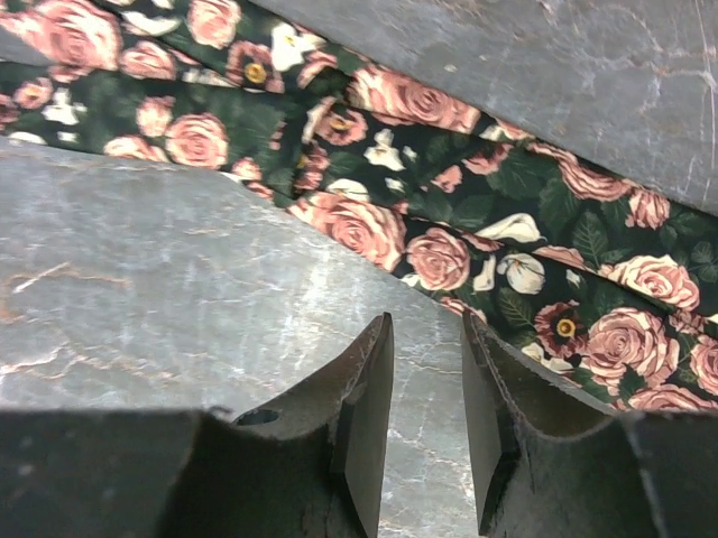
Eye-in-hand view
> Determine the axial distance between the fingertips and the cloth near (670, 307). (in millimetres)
About 13 millimetres, forward only.
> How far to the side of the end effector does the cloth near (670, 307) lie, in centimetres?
8.3 centimetres right to line up with the cloth near (670, 307).
